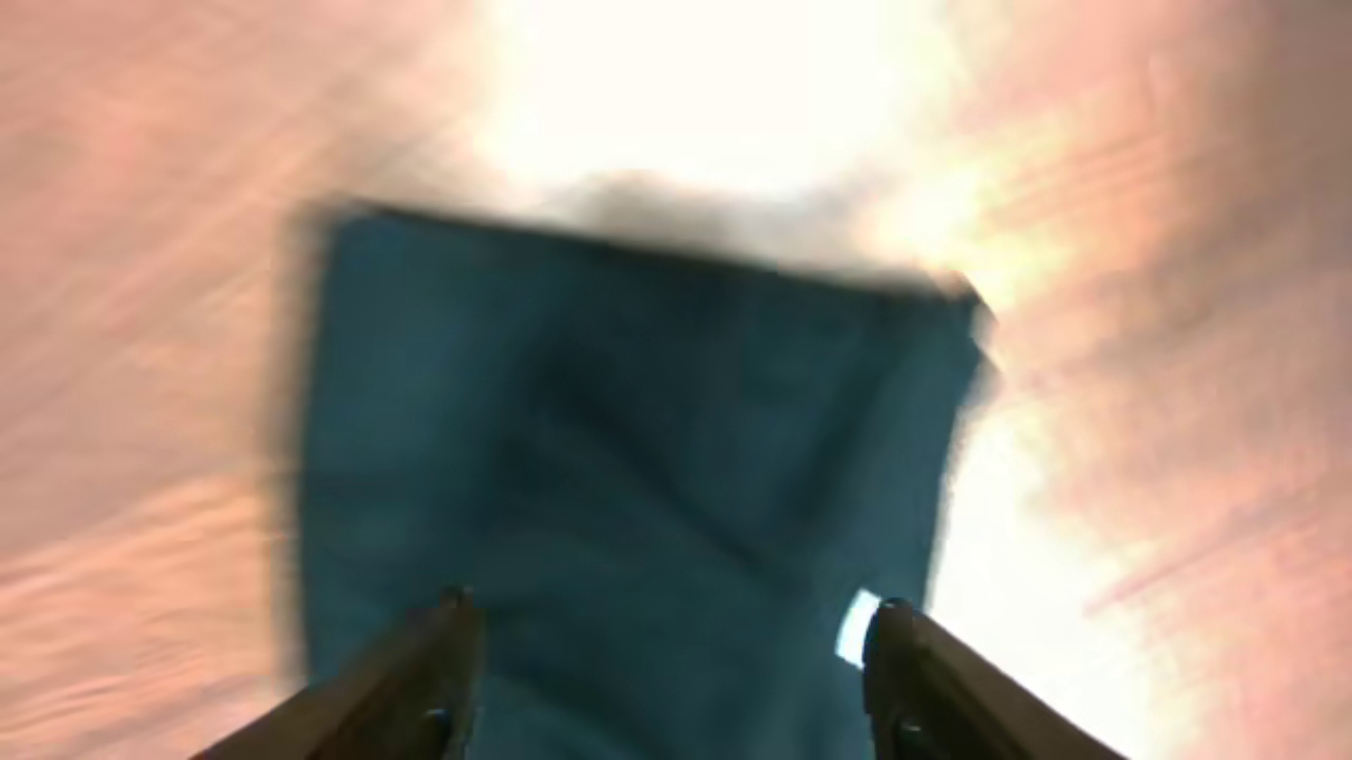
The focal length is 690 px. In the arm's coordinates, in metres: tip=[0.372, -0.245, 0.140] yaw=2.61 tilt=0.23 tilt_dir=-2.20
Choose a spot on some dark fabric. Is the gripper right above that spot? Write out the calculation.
Dark fabric: at (626, 435)
Spot straight below the gripper: (666, 381)
Gap right in the picture: about -0.014 m
Gap up in the picture: about -0.020 m
Picture right, in the arm's axes = (cos(yaw), sin(yaw)) = (cos(2.61), sin(2.61)) = (-0.862, 0.507)
Picture up, in the arm's axes = (-sin(yaw), cos(yaw)) = (-0.507, -0.862)
Move = gap right * picture right + gap up * picture up = -0.014 * (-0.862, 0.507) + (-0.020) * (-0.507, -0.862) = (0.022, 0.010) m
New position = tip + move = (0.372, -0.245) + (0.022, 0.010) = (0.394, -0.235) m
Distance to move = sqrt(0.022^2 + 0.010^2) = 0.024 m
Lined up (within 0.02 m)? 0.024 >= 0.02, so no
